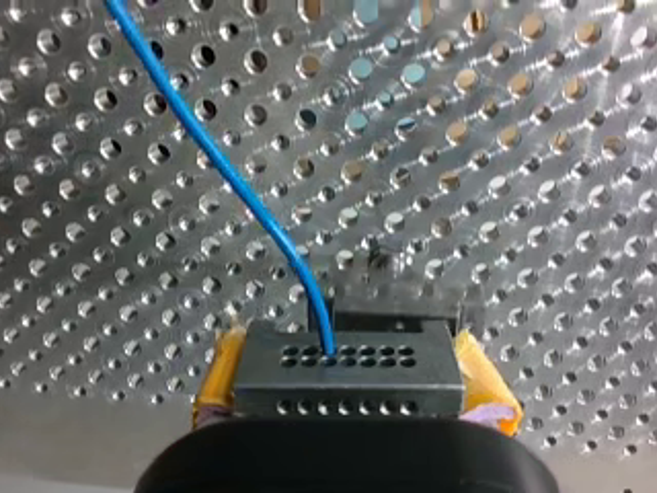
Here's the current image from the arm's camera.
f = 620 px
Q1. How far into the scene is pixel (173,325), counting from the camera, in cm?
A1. Maybe 29.6 centimetres.

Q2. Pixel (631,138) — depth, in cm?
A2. I'd estimate 23.8 centimetres.

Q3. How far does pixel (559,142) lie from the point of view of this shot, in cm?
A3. Depth: 24.3 centimetres.

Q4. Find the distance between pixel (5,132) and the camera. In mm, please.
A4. Depth: 260 millimetres.

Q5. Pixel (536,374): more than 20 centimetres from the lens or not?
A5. yes

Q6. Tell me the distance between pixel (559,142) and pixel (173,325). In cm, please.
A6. About 19.0 centimetres apart.

